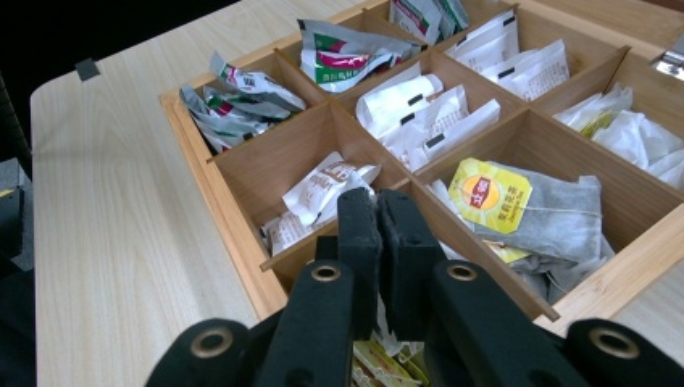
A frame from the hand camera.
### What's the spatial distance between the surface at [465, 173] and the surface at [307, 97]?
Just about 10.5 cm.

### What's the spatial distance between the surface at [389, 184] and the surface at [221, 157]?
Just about 8.4 cm.

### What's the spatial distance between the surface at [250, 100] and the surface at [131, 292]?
Just about 14.4 cm.

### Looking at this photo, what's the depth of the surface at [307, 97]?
About 21.0 cm.

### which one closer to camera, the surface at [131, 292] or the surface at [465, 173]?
The surface at [465, 173] is closest.

